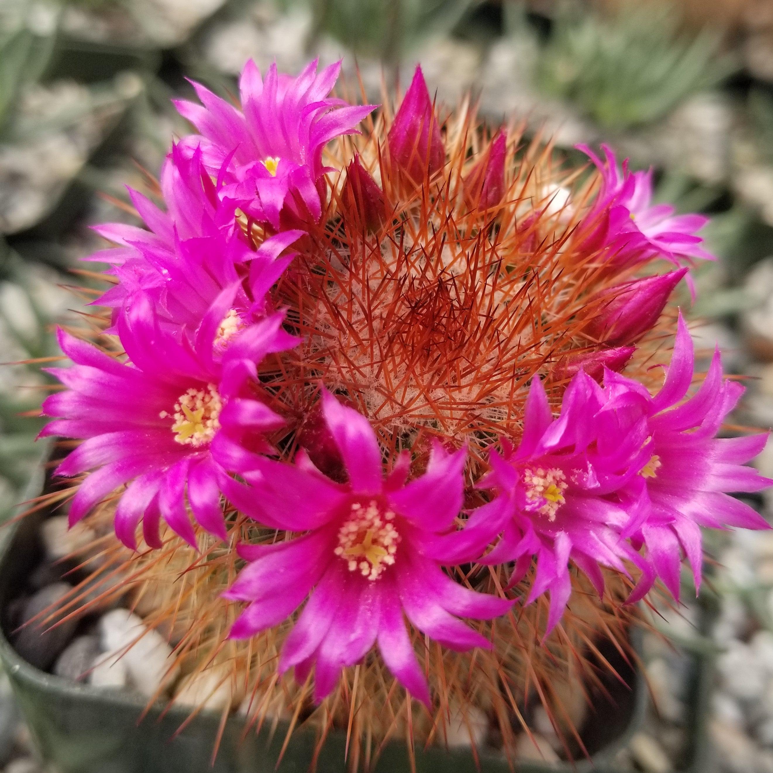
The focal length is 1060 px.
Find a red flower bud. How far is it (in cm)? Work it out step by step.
Location: (416, 133)
Edge pixels: (416, 68), (418, 181)
Apparent size = √((418 − 416)² + (181 − 68)²) = 113 px
Physical size ≈ 1.1 cm
Distance = focal length × physical size ÷ apparent size = 1060 × 1.1 ÷ 113 = 10.3 cm
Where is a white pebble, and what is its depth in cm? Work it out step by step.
Location: (139, 651)
Edge pixels: (107, 613), (168, 686)
Apparent size = √((168 − 107)² + (686 − 613)²) = 95 px
Physical size ≈ 1.0 cm
Distance = focal length × physical size ÷ apparent size = 1060 × 1.0 ÷ 95 = 11.2 cm
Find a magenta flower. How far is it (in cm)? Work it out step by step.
Location: (356, 559)
Edge pixels: (324, 394), (426, 702)
Apparent size = √((426 − 324)² + (702 − 394)²) = 324 px
Physical size ≈ 2.4 cm
Distance = focal length × physical size ÷ apparent size = 1060 × 2.4 ÷ 324 = 7.9 cm
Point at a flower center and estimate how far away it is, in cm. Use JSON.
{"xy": [368, 540], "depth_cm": 8.2}
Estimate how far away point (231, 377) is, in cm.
7.9
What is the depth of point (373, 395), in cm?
9.3
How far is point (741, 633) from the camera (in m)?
0.156
